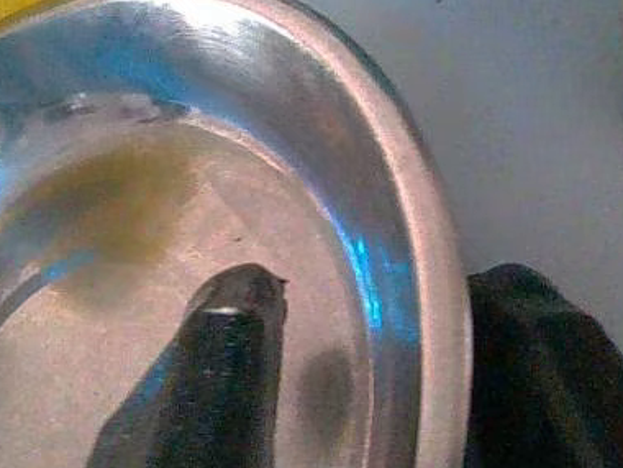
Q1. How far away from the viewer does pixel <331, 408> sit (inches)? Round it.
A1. 4

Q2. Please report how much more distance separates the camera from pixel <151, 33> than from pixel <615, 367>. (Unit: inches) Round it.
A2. 3

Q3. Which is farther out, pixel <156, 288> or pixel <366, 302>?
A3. pixel <156, 288>

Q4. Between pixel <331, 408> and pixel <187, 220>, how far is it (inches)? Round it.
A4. 2

